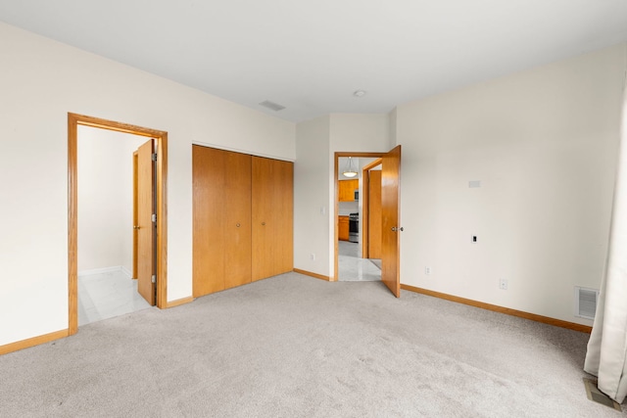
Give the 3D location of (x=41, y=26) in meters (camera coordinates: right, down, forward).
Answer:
(-2.26, -1.52, 2.19)

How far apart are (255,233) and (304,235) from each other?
0.87 m

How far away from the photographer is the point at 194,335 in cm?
249

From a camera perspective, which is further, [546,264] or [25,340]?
[546,264]

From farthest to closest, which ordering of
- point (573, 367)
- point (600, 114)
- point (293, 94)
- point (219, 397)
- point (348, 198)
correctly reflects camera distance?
point (348, 198), point (293, 94), point (600, 114), point (573, 367), point (219, 397)

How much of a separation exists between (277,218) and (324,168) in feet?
3.84

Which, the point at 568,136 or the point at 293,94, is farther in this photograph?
the point at 293,94

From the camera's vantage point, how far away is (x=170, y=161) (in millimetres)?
3170

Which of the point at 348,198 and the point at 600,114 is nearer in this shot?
the point at 600,114

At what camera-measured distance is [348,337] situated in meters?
2.46

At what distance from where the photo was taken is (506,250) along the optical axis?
2982 millimetres

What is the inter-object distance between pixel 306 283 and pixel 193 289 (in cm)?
160

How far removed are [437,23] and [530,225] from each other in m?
2.26

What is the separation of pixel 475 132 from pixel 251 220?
3280mm

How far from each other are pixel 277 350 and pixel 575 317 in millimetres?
2924

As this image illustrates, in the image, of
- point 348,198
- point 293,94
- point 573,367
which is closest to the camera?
point 573,367

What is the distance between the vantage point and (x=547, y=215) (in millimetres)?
2750

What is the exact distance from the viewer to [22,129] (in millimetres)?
2230

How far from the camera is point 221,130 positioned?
3643 millimetres

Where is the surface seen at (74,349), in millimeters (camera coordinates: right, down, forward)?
(-2020, 1195, 2230)

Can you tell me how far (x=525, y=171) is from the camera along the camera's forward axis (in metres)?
2.86

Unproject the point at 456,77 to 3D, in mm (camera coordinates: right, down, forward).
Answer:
(1643, -1513, 3035)

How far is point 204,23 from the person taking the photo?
2.14 m
